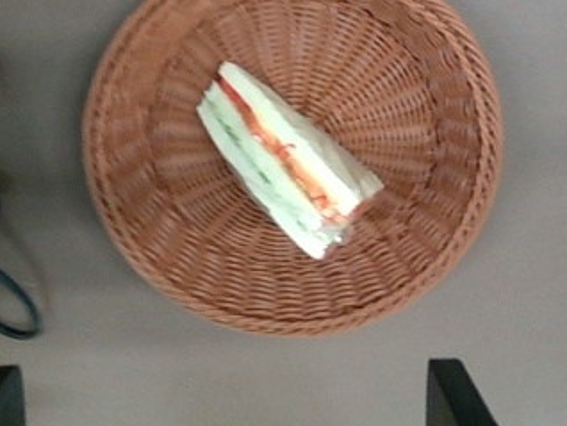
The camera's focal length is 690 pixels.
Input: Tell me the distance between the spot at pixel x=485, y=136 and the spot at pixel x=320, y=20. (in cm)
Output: about 14.3 cm
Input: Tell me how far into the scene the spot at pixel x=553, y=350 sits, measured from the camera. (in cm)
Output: about 61.6 cm
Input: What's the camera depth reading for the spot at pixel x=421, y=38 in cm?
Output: about 47.2 cm
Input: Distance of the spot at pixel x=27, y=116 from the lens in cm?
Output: about 53.2 cm
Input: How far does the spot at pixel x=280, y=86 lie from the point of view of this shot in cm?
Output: about 50.3 cm
